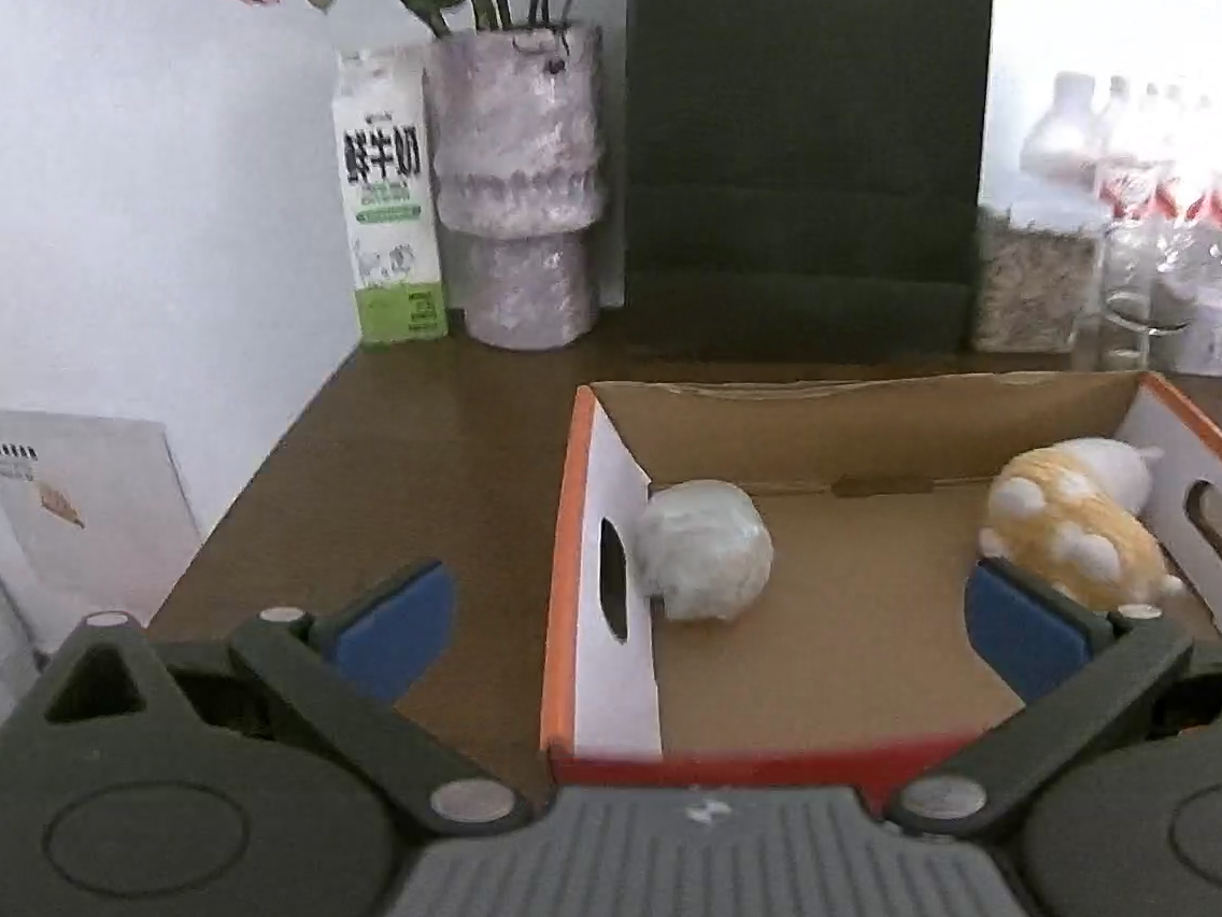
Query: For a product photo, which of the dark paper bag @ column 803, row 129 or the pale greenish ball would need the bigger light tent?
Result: the dark paper bag
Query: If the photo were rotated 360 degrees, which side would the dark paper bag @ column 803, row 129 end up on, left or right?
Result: right
